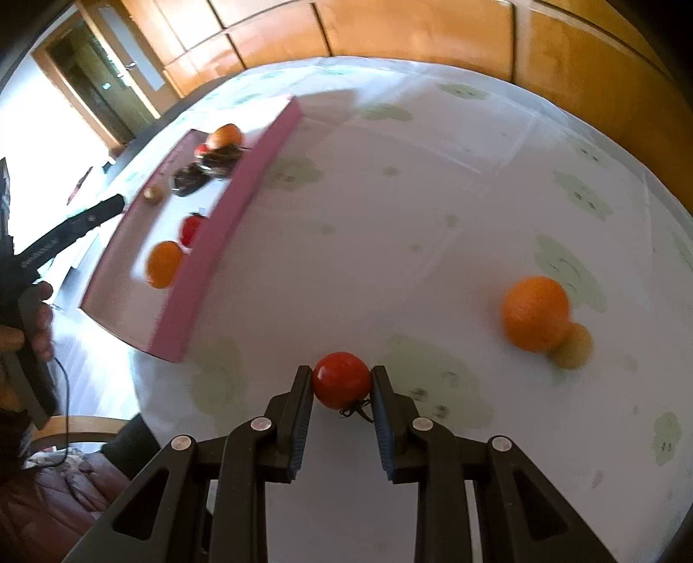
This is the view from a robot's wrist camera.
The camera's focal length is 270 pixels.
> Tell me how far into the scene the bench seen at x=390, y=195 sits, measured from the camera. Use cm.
17.7 cm
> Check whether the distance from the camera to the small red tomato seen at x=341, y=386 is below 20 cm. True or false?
true
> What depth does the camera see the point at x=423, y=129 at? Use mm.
202 mm
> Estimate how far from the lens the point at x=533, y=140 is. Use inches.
6.9 in
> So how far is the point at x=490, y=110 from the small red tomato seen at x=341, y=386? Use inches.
12.2 in
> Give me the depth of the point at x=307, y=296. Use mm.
160 mm
